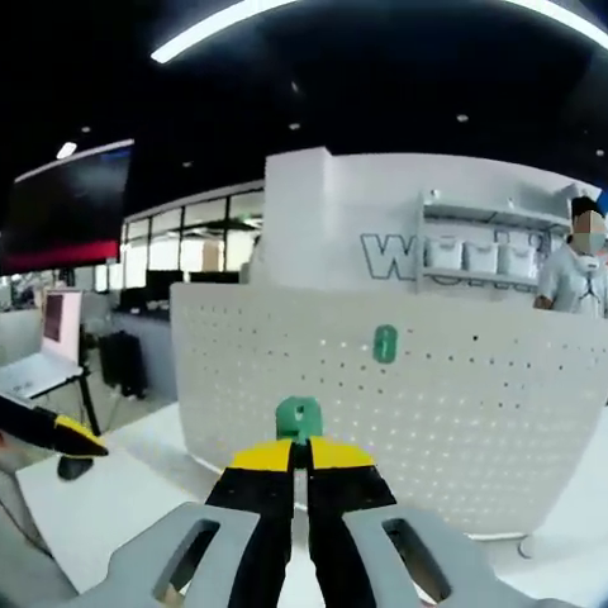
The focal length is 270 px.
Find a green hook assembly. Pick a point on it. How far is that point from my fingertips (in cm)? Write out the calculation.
Where the fingertips would meet: at (322, 423), depth ≈ 12.8 cm
Green hook assembly: at (298, 416), depth ≈ 13.2 cm
Forward = object depth - fingertip depth = 13.2 - 12.8 = 0.4 cm
Right of the fingertips ≈ -1.2 cm
Down from the fingertips ≈ -0.3 cm
Total distance = √(forward² + right² + down²) = √(0.4² + (-1.2)² + (-0.3)²) = 1.3 cm
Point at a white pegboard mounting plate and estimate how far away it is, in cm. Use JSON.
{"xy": [460, 417], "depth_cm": 26.3}
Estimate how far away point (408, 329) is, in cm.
28.4
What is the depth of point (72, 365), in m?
0.57
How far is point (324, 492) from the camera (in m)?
0.07
